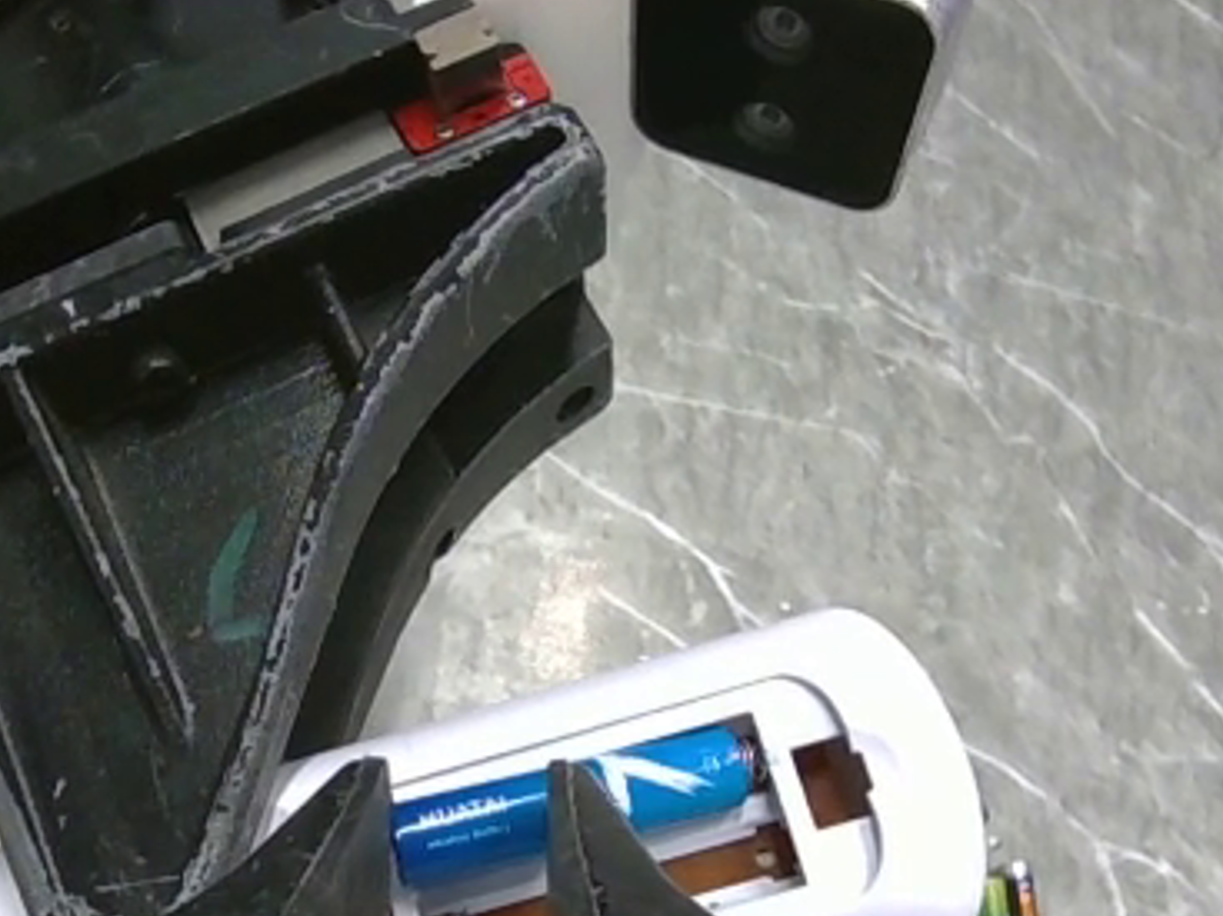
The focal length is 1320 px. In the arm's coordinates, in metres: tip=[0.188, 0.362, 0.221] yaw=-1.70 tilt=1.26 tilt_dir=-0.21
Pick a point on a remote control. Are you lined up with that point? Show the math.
Remote control: pixel (838, 724)
Going straight down, the gripper lands at: (456, 812)
Error right in the image: about 0.045 m
Error up in the image: about 0.011 m
Image right, in the arm's axes = (cos(yaw), sin(yaw)) = (cos(-1.70), sin(-1.70)) = (-0.129, -0.992)
Image up, in the arm's axes = (-sin(yaw), cos(yaw)) = (0.992, -0.129)
Move = error right * image right + error up * image up = 0.045 * (-0.129, -0.992) + 0.011 * (0.992, -0.129) = (0.005, -0.046) m
New position = tip + move = (0.188, 0.362) + (0.005, -0.046) = (0.193, 0.316) m
Length of the move = sqrt(0.005^2 + (-0.046)^2) = 0.046 m
Lined up (within 0.02 m)? 0.046 >= 0.02, so no
